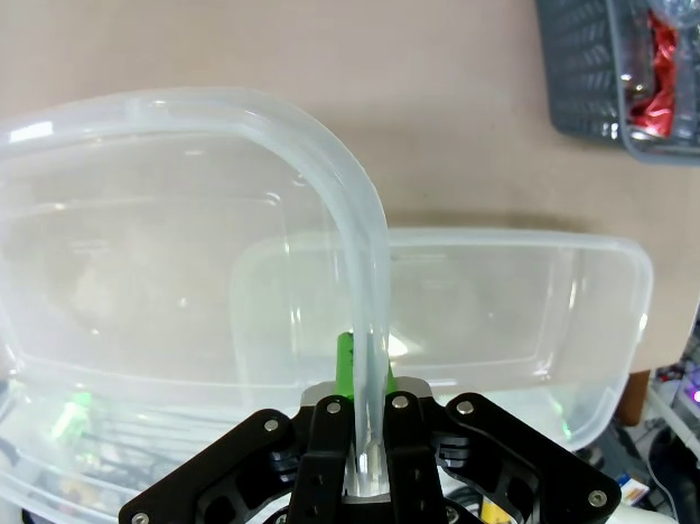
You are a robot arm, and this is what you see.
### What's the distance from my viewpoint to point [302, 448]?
99 millimetres

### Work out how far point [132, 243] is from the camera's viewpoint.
335 millimetres

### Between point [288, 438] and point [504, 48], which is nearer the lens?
point [288, 438]

